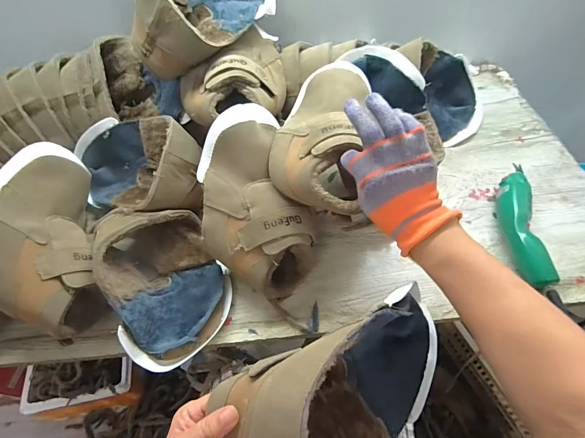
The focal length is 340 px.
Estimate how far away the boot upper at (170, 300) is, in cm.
50.2
